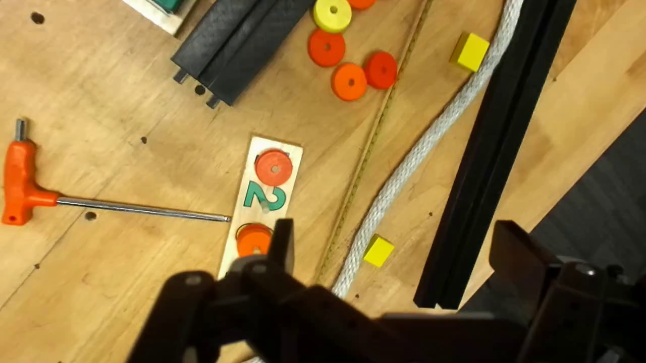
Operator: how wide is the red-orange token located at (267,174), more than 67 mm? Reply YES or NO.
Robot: NO
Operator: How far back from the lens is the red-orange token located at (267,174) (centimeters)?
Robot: 36.5 cm
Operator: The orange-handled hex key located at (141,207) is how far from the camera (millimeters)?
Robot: 355 mm
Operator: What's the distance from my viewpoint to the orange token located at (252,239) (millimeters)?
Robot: 371 mm
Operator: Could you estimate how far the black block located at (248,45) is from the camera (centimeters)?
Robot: 33.1 cm
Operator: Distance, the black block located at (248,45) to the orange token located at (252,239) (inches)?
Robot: 7.2 in
